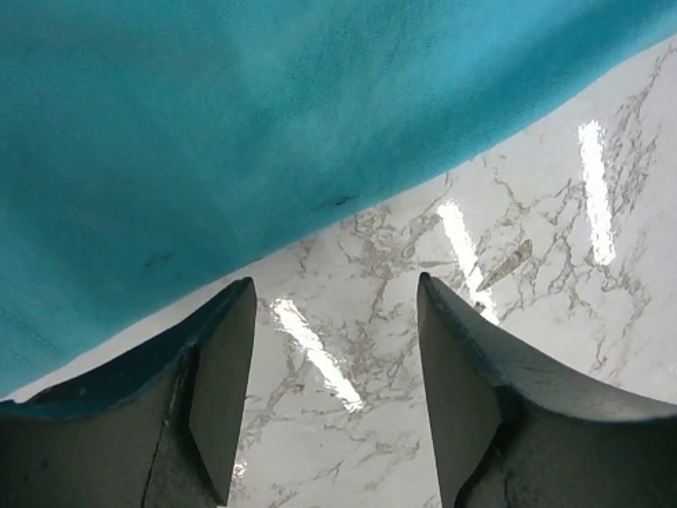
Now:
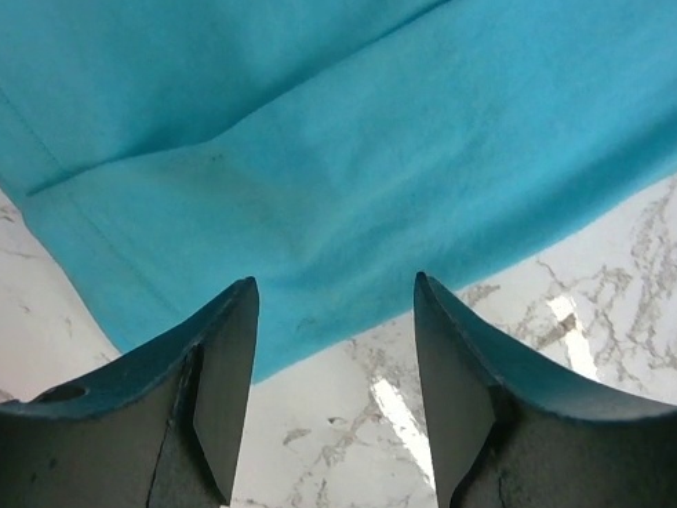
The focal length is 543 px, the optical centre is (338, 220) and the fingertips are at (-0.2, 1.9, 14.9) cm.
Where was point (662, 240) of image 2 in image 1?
[634, 145]
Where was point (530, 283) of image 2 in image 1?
[484, 208]
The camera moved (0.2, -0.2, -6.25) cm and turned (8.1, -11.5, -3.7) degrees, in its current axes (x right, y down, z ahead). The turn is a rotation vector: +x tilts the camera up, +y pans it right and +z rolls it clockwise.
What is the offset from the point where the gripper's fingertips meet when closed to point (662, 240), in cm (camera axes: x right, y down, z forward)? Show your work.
Match in image 1: (634, 145)
Lens distortion: small
With the camera's turn undone = (634, 145) rotated by (-8.1, 11.5, 3.7) degrees = (794, 243)
Shift in x = 794 - 662 = 132 px
Pixels from centre = 794 - 338 = 456 px
Depth = (focal length * move right - pixels from centre * move ahead) / shift = (543 * 0.2 - 456 * (-6.25)) / 132 = (108.6 - (-2850)) / 132 = 2958.6 / 132 = 22.4 cm
Right of the camera: about 13.5 cm
Down from the camera: about 0.9 cm
From the fingertips = (right, down, depth) - fingertips = (13.5, 0.9, 22.4) - (-0.2, 1.9, 14.9) = (13.7, -1.0, 7.5) cm
Would closing now pinch that exact spot? no
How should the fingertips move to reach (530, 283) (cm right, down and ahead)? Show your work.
Match in image 1: (484, 208)
Lens distortion: small
With the camera's turn undone = (484, 208) rotated by (-8.1, 11.5, 3.7) degrees = (609, 302)
Shift in x = 609 - 530 = 79 px
Pixels from centre = 609 - 338 = 271 px
Depth = (focal length * move right - pixels from centre * move ahead) / shift = (543 * 0.2 - 271 * (-6.25)) / 79 = (108.6 - (-1693.75)) / 79 = 1802.35 / 79 = 22.8 cm
Right of the camera = (x - centre x) * depth / focal length = (530 - 338) * 22.8 / 543 = 8.1 cm
Down from the camera = (y - centre y) * depth / focal length = (283 - 220) * 22.8 / 543 = 2.6 cm
From the fingertips = (right, down, depth) - fingertips = (8.1, 2.6, 22.8) - (-0.2, 1.9, 14.9) = (8.3, 0.7, 7.9) cm
Would closing now pinch that exact spot? no
